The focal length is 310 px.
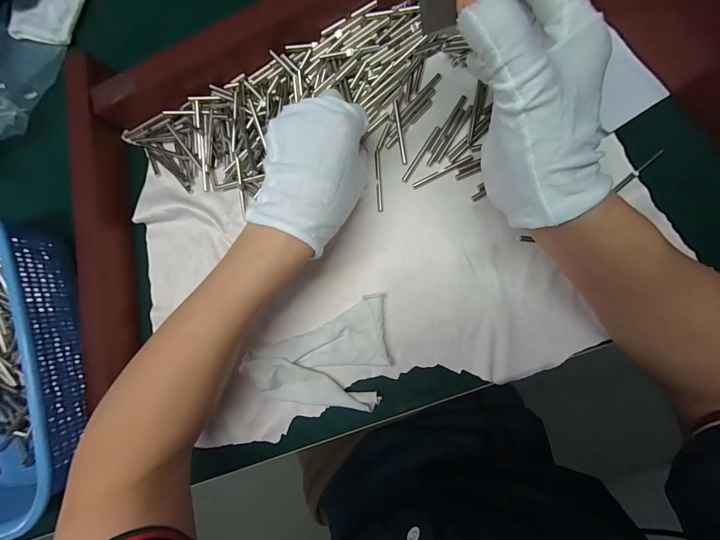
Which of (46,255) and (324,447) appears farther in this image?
(324,447)

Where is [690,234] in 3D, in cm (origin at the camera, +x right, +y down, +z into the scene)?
(26.8, -2.9, 24.8)

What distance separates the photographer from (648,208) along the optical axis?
0.229m

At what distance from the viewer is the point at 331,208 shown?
0.671 feet

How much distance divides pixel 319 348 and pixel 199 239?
16.4 centimetres

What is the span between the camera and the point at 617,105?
9.10 inches

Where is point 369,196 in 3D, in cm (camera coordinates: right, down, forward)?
(0.9, -6.6, 27.2)

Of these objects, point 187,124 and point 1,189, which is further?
point 1,189

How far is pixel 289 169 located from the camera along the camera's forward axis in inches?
7.93

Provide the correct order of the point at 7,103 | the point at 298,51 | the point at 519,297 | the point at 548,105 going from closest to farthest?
1. the point at 548,105
2. the point at 519,297
3. the point at 298,51
4. the point at 7,103

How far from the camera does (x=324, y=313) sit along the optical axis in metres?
0.277

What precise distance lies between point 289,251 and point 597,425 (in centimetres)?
41.5

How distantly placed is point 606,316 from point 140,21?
52.4cm

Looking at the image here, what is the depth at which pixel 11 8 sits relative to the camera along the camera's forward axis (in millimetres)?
347

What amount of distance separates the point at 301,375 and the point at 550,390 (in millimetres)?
342

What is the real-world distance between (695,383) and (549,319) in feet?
0.280

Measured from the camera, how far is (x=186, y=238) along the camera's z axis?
31.0 cm

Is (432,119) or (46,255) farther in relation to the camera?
(46,255)

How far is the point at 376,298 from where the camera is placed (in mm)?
261

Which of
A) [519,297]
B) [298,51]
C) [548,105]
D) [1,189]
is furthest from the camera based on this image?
[1,189]

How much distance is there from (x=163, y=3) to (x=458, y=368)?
488 mm

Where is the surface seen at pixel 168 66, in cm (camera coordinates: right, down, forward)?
(-16.9, -17.9, 27.0)

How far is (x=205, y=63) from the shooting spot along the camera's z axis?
27.3 centimetres
